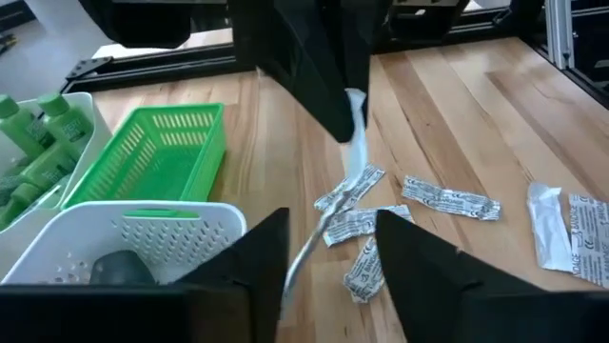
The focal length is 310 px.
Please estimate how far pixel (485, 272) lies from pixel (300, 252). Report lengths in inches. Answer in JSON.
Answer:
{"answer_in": 8.6}
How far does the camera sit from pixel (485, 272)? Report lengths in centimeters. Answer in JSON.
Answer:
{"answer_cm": 6.3}
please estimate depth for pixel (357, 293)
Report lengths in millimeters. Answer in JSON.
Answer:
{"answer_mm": 246}
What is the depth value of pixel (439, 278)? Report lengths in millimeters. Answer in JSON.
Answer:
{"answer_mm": 66}
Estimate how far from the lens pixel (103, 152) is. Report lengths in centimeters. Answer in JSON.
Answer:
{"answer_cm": 30.9}
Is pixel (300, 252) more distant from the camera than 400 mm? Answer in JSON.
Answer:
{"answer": false}
